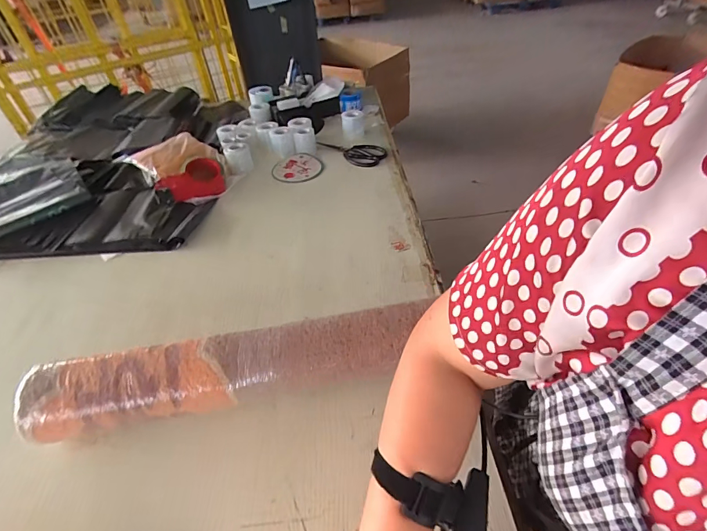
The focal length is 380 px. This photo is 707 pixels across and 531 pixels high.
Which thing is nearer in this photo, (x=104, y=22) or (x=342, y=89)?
(x=342, y=89)

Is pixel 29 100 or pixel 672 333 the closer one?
pixel 672 333

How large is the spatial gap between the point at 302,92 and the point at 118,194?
71.8 cm

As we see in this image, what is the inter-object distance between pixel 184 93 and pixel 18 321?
3.402ft

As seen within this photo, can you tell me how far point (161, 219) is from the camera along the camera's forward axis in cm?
89.4

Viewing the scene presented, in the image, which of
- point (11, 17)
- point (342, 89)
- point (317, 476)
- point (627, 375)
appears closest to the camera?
point (627, 375)

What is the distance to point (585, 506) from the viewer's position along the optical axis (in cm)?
23.4

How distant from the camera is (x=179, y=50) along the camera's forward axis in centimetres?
168.5

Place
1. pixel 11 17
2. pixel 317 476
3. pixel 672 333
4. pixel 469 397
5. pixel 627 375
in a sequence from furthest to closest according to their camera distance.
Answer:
pixel 11 17 > pixel 317 476 > pixel 469 397 > pixel 627 375 > pixel 672 333

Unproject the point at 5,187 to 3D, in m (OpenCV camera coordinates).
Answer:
(-0.887, -0.199, 0.969)

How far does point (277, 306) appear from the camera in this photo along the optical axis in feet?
2.283

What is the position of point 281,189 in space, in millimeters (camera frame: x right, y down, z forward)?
(-186, -197, 986)

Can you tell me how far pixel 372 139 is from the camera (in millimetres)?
1095

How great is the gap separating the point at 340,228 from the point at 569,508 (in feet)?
2.076

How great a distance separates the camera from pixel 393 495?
0.324 metres

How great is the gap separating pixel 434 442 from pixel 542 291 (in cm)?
17.2

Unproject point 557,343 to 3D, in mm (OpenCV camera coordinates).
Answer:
(124, 48, 232)

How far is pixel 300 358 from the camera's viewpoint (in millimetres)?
493

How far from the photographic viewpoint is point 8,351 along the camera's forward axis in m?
0.640

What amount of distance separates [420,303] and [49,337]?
64.2 cm

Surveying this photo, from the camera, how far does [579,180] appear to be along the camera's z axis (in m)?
0.212

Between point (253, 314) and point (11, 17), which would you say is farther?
point (11, 17)

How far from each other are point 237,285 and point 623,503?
2.130 feet
